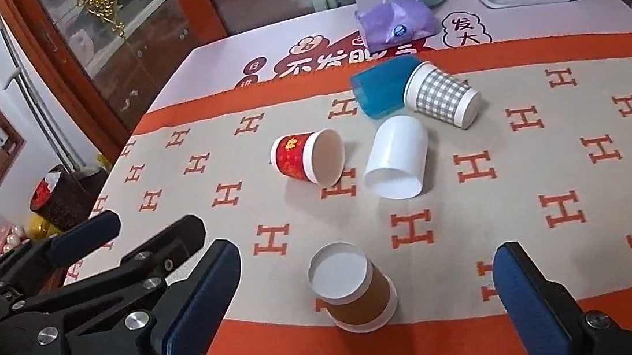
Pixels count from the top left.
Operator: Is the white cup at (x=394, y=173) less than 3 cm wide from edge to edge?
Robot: no
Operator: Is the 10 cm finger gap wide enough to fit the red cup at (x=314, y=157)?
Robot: yes
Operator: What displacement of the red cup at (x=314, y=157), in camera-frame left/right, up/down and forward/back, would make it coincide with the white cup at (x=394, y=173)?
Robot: 9.5 cm to the right / 1.7 cm down / 3.2 cm back
